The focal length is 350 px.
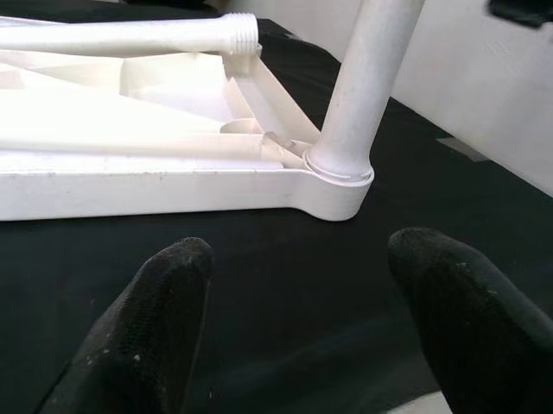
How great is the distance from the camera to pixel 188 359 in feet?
0.251

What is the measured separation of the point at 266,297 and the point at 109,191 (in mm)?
132

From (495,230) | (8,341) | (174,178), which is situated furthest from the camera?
(495,230)

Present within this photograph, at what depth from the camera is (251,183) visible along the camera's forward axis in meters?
0.275

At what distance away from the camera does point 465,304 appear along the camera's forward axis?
6.8 cm

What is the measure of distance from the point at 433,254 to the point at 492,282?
15 millimetres

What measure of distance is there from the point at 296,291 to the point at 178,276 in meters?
0.175

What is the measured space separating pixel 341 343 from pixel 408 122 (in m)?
0.417

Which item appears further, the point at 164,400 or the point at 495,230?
the point at 495,230

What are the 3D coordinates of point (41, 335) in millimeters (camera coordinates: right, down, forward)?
(-131, 71, 192)

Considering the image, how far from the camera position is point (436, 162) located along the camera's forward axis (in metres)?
0.447

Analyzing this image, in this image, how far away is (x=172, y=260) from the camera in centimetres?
8.1

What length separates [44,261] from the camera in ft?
0.739

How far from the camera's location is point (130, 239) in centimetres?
25.0

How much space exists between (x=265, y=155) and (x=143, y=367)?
0.228 m

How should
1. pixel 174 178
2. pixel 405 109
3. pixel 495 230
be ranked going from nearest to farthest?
1. pixel 174 178
2. pixel 495 230
3. pixel 405 109

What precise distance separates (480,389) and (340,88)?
22.8cm

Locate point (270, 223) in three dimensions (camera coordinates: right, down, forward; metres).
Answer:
(-0.006, 0.015, 0.292)

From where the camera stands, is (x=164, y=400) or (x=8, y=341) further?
(x=8, y=341)

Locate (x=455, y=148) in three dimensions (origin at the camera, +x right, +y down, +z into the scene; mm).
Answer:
(251, -81, 491)

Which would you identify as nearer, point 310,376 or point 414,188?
point 310,376

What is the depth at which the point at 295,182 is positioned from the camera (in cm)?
28.5

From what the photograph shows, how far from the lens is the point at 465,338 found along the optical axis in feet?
0.224
